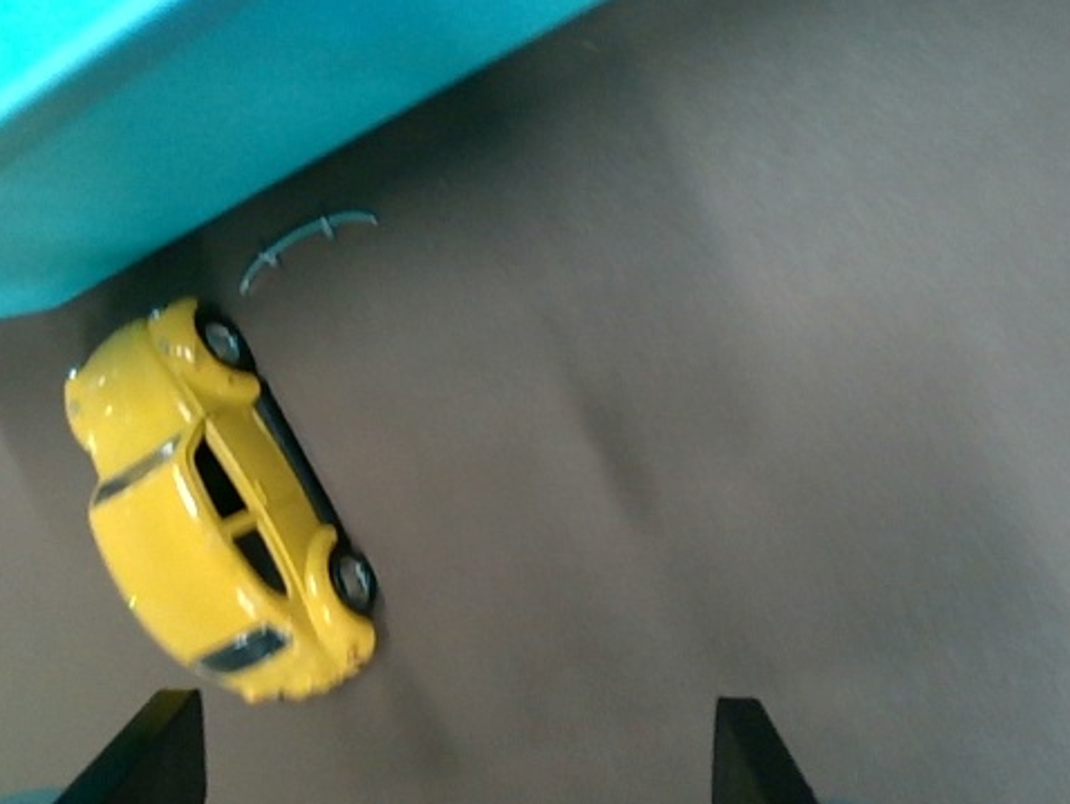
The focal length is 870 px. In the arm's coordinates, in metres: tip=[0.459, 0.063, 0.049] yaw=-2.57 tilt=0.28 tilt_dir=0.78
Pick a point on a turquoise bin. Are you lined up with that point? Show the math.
Turquoise bin: at (52, 66)
Where the gripper would land: (534, 634)
Error right in the image ≈ -0.030 m
Error up in the image ≈ 0.114 m
Image right, in the arm's axes = (cos(yaw), sin(yaw)) = (cos(-2.57), sin(-2.57)) = (-0.841, -0.541)
Image up, in the arm's axes = (-sin(yaw), cos(yaw)) = (0.541, -0.841)
Move = error right × image right + error up × image up = -0.030 × (-0.841, -0.541) + 0.114 × (0.541, -0.841) = (0.087, -0.080) m
New position = tip + move = (0.459, 0.063) + (0.087, -0.080) = (0.546, -0.017) m
Length of the move = √(0.087² + (-0.080)²) = 0.118 m
Lined up (within 0.02 m)? 0.118 ≥ 0.02, so no
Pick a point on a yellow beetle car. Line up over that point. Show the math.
Yellow beetle car: at (218, 529)
Where the gripper would land: (534, 634)
Error right in the image ≈ -0.067 m
Error up in the image ≈ 0.032 m
Image right, in the arm's axes = (cos(yaw), sin(yaw)) = (cos(-2.57), sin(-2.57)) = (-0.841, -0.541)
Image up, in the arm's axes = (-sin(yaw), cos(yaw)) = (0.541, -0.841)
Move = error right × image right + error up × image up = -0.067 × (-0.841, -0.541) + 0.032 × (0.541, -0.841) = (0.074, 0.009) m
New position = tip + move = (0.459, 0.063) + (0.074, 0.009) = (0.533, 0.072) m
Length of the move = √(0.074² + 0.009²) = 0.075 m
Lined up before the move (within 0.02 m)? 0.075 ≥ 0.02, so no
